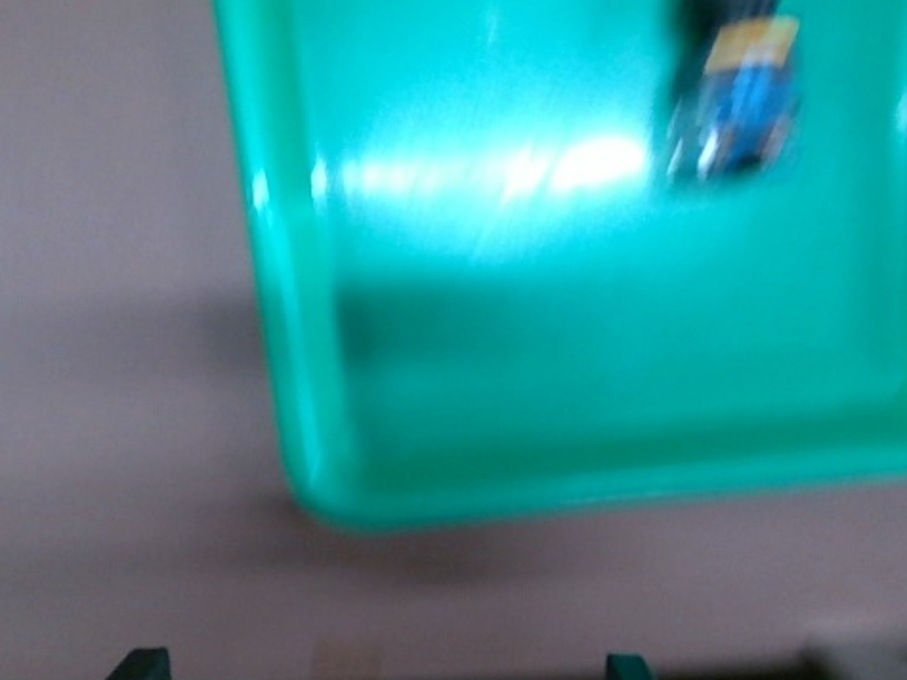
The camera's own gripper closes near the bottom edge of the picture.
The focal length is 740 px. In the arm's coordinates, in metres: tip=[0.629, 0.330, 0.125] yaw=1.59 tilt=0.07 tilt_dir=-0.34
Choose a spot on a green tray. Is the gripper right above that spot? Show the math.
Green tray: pixel (518, 323)
Where the gripper would land: (418, 516)
Gap right in the image ≈ 0.038 m
Gap up in the image ≈ 0.067 m
Image right, in the arm's axes = (cos(yaw), sin(yaw)) = (cos(1.59), sin(1.59)) = (-0.019, 1.000)
Image up, in the arm's axes = (-sin(yaw), cos(yaw)) = (-1.000, -0.019)
Move = gap right × image right + gap up × image up = 0.038 × (-0.019, 1.000) + 0.067 × (-1.000, -0.019) = (-0.068, 0.037) m
New position = tip + move = (0.629, 0.330) + (-0.068, 0.037) = (0.561, 0.367) m
Length of the move = √((-0.068)² + 0.037²) = 0.077 m
Lined up (within 0.02 m)? 0.077 ≥ 0.02, so no
